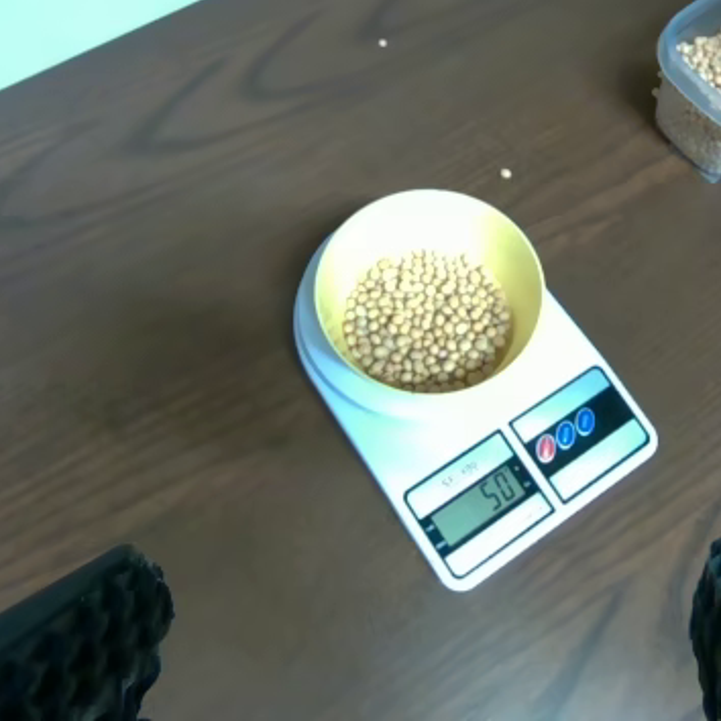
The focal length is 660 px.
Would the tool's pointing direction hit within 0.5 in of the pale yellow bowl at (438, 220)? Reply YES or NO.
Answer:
NO.
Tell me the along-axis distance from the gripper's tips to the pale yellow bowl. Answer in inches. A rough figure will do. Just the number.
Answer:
12
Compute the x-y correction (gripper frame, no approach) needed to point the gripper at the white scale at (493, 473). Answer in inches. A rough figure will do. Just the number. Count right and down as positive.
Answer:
1, 6
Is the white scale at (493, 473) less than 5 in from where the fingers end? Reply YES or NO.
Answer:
NO.
